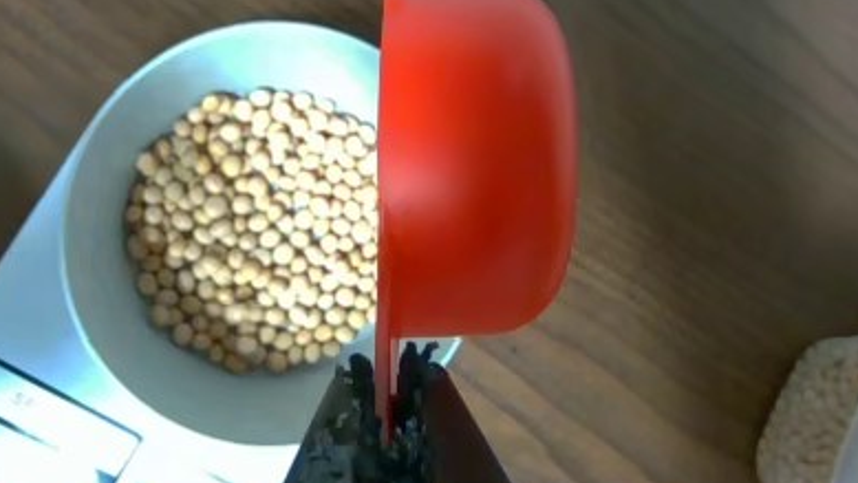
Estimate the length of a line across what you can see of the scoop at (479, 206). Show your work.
Actual size ≈ 2.6 cm
Endpoints: (379, 205), (571, 207)
Size in pixels = √((571 − 379)² + (207 − 205)²) = 192 px
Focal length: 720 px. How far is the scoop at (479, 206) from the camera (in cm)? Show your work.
Depth = focal length × actual size / size in pixels = 720 × 2.6 / 192 = 9.8 cm
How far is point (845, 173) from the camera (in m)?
0.337
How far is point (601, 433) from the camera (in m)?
0.304
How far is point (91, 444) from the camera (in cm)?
24.6
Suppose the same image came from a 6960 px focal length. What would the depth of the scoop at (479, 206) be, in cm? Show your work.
Depth = focal length × actual size / size in pixels = 6960 × 2.6 / 192 = 94.2 cm
